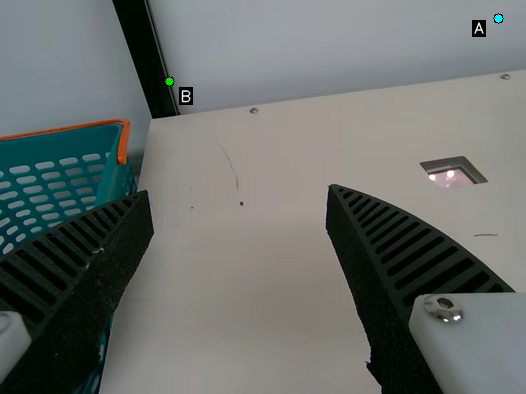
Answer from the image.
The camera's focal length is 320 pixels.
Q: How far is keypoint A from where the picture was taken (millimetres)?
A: 546
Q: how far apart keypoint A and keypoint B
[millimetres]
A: 571
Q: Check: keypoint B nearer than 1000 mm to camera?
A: Yes.
